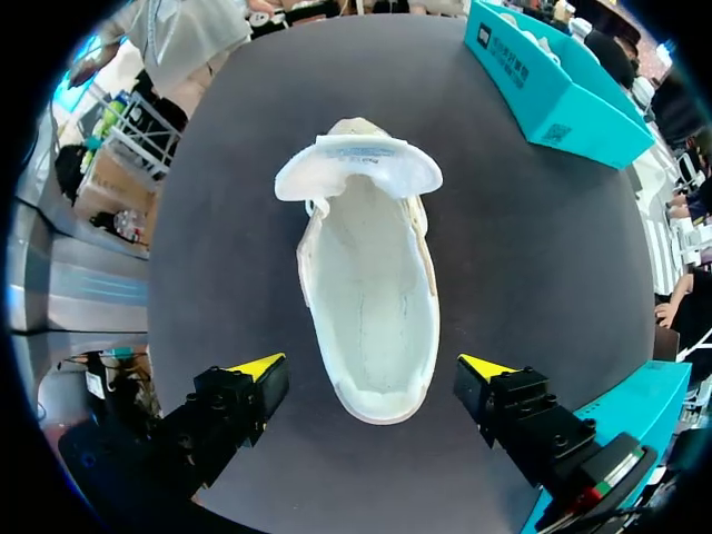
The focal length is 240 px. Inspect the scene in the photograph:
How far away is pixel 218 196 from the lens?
274 mm

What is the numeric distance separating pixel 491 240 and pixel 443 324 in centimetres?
10.9

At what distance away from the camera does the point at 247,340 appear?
0.792ft

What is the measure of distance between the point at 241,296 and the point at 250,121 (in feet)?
0.953

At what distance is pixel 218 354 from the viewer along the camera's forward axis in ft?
0.790

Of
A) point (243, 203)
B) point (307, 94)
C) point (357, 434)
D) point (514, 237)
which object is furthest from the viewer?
point (307, 94)

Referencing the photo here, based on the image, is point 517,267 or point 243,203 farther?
point 243,203

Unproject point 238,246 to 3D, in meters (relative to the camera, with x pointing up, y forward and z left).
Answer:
(0.034, 0.259, 0.168)

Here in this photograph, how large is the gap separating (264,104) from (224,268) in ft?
0.971

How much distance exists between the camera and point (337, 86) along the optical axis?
294 mm

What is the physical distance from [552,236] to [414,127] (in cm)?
23.4

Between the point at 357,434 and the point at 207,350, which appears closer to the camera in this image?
the point at 357,434

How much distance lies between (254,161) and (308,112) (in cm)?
11.1

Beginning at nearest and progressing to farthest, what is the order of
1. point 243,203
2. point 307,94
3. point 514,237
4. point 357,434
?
point 357,434 → point 514,237 → point 243,203 → point 307,94

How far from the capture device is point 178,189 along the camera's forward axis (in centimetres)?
28.6

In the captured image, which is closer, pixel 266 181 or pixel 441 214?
pixel 441 214

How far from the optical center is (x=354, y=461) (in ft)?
0.697

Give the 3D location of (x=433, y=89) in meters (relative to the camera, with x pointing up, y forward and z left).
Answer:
(0.297, 0.282, -0.099)

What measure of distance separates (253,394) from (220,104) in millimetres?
544

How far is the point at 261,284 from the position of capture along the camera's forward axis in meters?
0.250

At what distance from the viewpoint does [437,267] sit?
24.1 cm

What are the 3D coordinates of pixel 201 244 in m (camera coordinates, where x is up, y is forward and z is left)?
(0.042, 0.265, 0.239)

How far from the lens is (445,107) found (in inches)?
10.79
